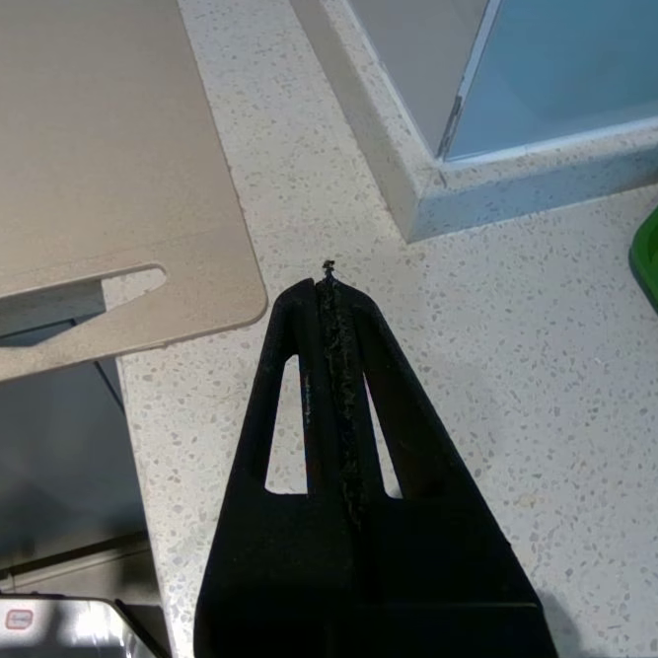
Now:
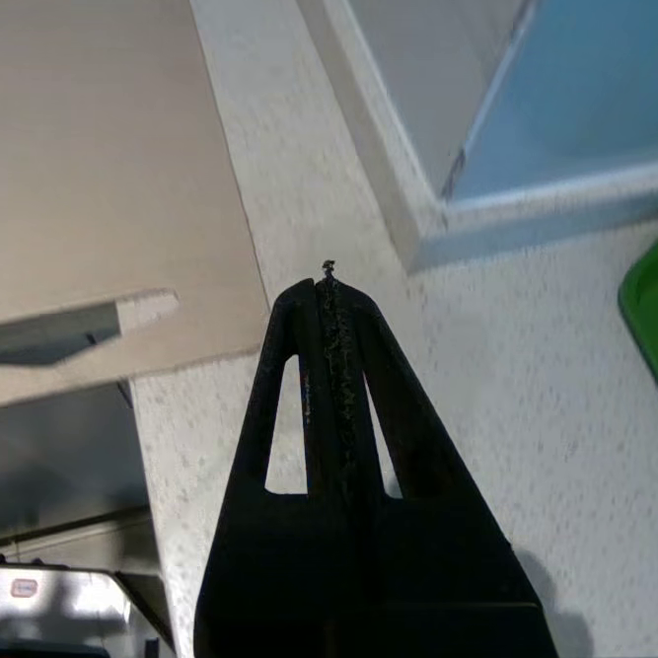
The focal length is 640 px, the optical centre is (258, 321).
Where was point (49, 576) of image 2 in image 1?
[45, 605]
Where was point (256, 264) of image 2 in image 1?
[248, 238]
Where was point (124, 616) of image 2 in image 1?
[124, 643]
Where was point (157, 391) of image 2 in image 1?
[145, 368]
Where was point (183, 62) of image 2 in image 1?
[168, 45]
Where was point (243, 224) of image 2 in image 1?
[232, 198]
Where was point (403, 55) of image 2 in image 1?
[392, 13]
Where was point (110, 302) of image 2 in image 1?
[95, 280]
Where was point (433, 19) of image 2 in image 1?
out of view
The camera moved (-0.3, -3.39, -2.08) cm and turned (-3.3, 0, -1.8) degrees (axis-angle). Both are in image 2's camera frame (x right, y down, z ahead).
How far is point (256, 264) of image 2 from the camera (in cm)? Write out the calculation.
In image 1: (248, 238)
Lens distortion: small
Corrected for the turn = (248, 238) rotated by (3.3, 0, 1.8) degrees = (251, 200)
Disparity in y = 200 - 264 = -64 px
Pixels from centre = 200 - 321 = -121 px
Depth = (focal length * move down - pixels from centre * move ahead) / disparity = (640 * (-3.39) - (-121) * (-2.08)) / (-64) = (-2169.6 - 251.68) / (-64) = -2421.28 / (-64) = 37.8 cm
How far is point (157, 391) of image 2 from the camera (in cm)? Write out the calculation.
In image 1: (145, 368)
Lens distortion: small
Corrected for the turn = (145, 368) rotated by (3.3, 0, 1.8) degrees = (144, 328)
Disparity in y = 328 - 391 = -63 px
Pixels from centre = 328 - 321 = 7 px
Depth = (focal length * move down - pixels from centre * move ahead) / disparity = (640 * (-3.39) - 7 * (-2.08)) / (-63) = (-2169.6 - (-14.56)) / (-63) = -2155.04 / (-63) = 34.2 cm
